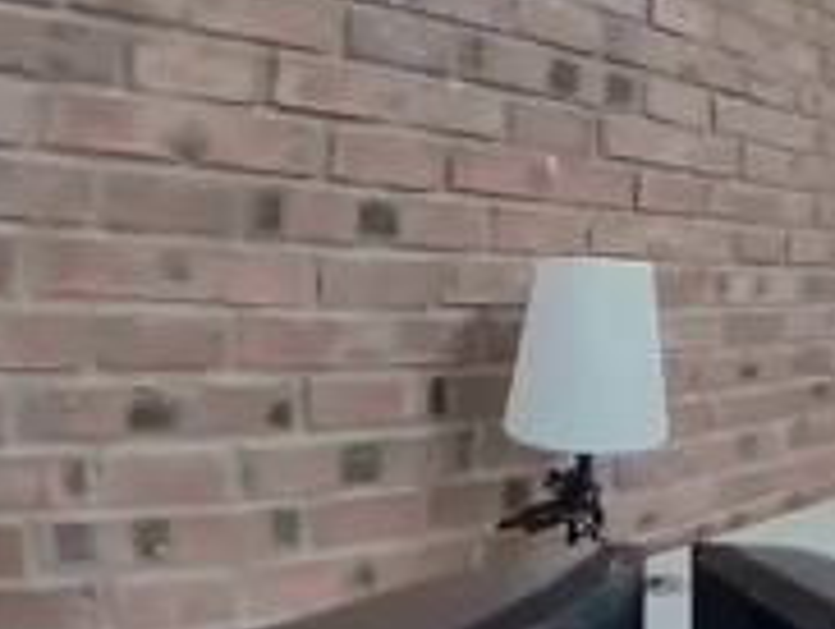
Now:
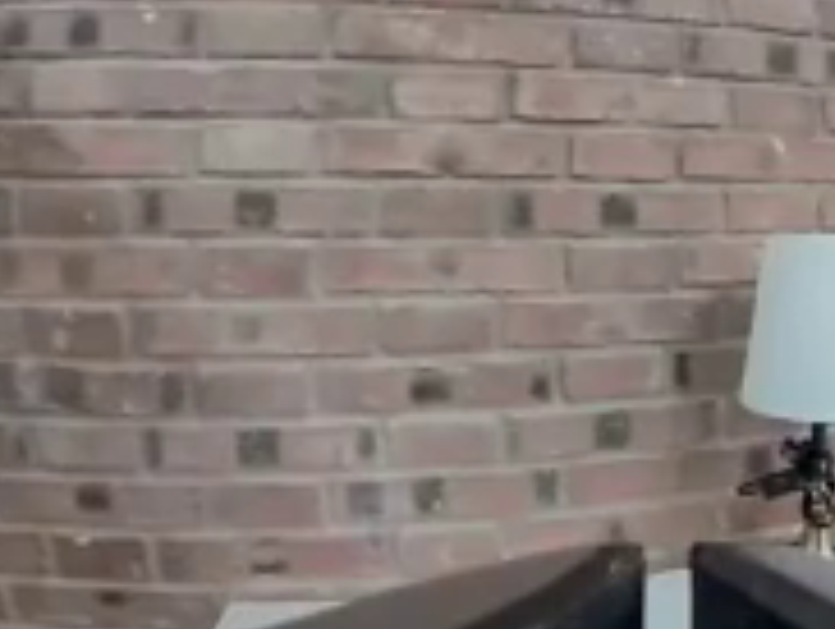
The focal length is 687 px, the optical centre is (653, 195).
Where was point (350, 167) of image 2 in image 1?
[73, 142]
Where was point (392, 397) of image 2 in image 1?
[107, 421]
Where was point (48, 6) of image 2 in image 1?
out of view
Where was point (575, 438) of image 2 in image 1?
[319, 471]
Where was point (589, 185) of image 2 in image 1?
[348, 189]
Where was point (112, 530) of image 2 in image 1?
out of view
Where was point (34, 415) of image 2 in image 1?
out of view
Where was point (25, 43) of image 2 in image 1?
out of view
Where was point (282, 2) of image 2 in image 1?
out of view
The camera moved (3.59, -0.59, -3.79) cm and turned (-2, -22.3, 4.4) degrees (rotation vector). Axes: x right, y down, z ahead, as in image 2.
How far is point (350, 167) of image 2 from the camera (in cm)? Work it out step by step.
Same point in image 1: (73, 142)
Lens distortion: too large to triangulate
Estimated depth ≈ 63.8 cm
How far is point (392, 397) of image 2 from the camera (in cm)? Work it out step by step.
Same point in image 1: (107, 421)
Lens distortion: too large to triangulate
Estimated depth ≈ 64.4 cm
